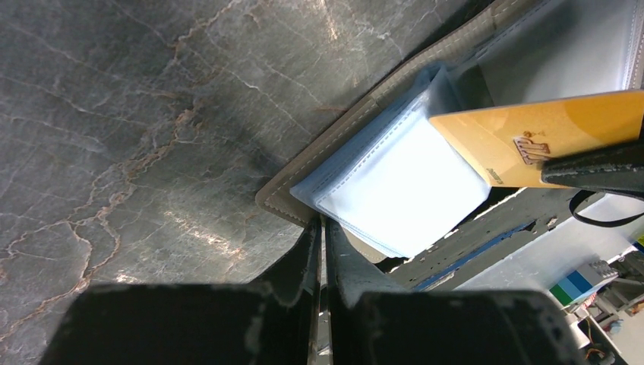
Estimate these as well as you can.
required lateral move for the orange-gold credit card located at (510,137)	Right
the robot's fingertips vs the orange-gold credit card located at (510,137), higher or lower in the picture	Lower
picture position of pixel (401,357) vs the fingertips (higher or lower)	Lower
